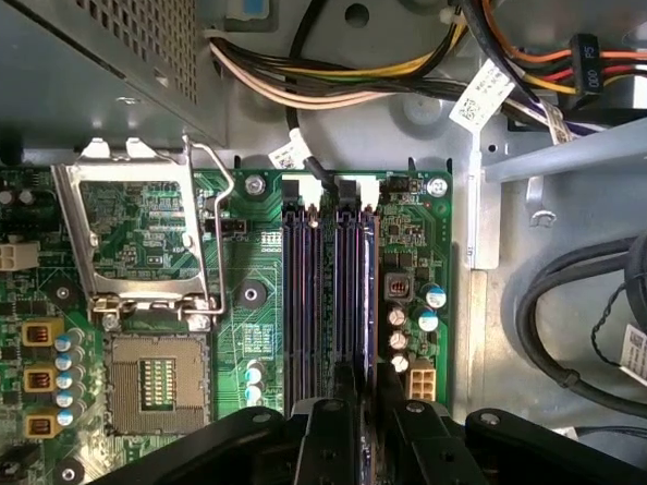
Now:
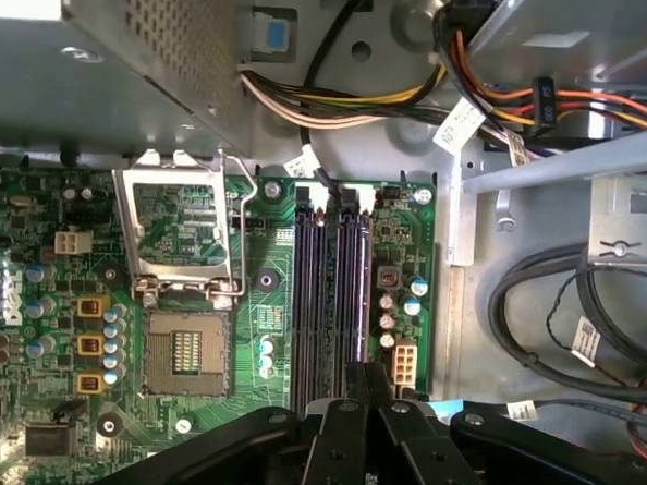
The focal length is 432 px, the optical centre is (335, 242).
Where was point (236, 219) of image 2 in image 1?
[211, 222]
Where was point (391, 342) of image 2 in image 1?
[404, 365]
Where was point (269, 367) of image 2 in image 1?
[258, 398]
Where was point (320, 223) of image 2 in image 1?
[314, 224]
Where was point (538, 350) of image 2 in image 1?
[578, 367]
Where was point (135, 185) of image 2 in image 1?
[84, 184]
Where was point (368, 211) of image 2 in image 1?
[372, 208]
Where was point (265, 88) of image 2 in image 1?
[241, 61]
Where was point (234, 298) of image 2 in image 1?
[213, 317]
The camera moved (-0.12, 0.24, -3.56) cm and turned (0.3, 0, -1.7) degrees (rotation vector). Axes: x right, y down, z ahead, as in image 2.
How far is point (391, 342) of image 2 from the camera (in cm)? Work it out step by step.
Match in image 1: (404, 365)
Lens distortion: small
With the camera's turn undone = (404, 365) rotated by (-0.3, 0, 1.7) degrees = (400, 369)
Shift in y = 369 − 342 = 27 px
Pixels from centre = 369 − 242 = 127 px
Depth = (focal length × move down − pixels from centre × move ahead) / shift = (432 × 0.24 − 127 × (-3.56)) / 27 = (103.68 − (-452.12)) / 27 = 555.8 / 27 = 20.6 cm
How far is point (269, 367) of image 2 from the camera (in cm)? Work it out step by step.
Match in image 1: (258, 398)
Lens distortion: small
With the camera's turn undone = (258, 398) rotated by (-0.3, 0, 1.7) degrees = (253, 398)
Shift in y = 398 − 367 = 31 px
Pixels from centre = 398 − 242 = 156 px
Depth = (focal length × move down − pixels from centre × move ahead) / shift = (432 × 0.24 − 156 × (-3.56)) / 31 = (103.68 − (-555.36)) / 31 = 659.04 / 31 = 21.3 cm
